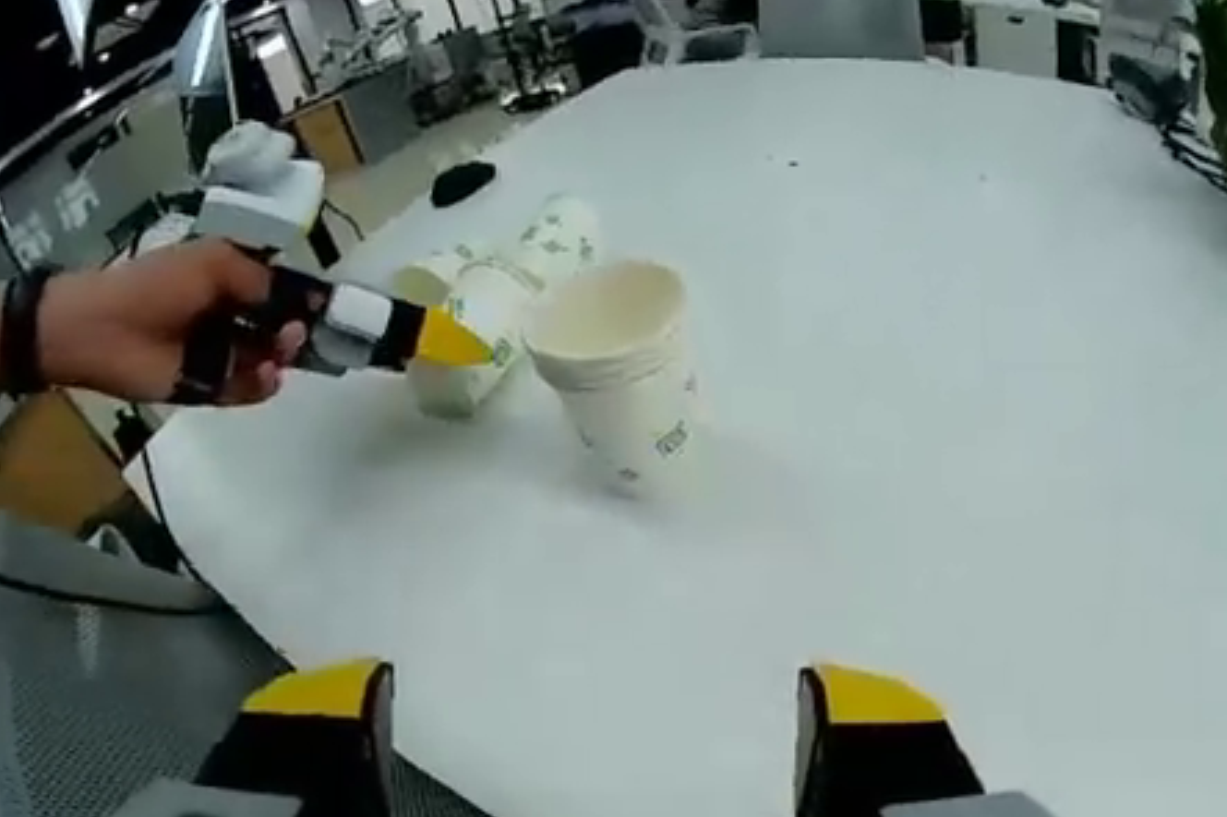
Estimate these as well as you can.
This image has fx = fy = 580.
[request] What's the actual width across the white paper cup at column 602, row 336?
A: 5.7 cm
B: 4.0 cm
[reply] A: 5.7 cm
[request] The white paper cup at column 602, row 336: how long?
A: 5.7 cm
B: 10.9 cm
C: 20.9 cm
D: 3.0 cm
[reply] B: 10.9 cm
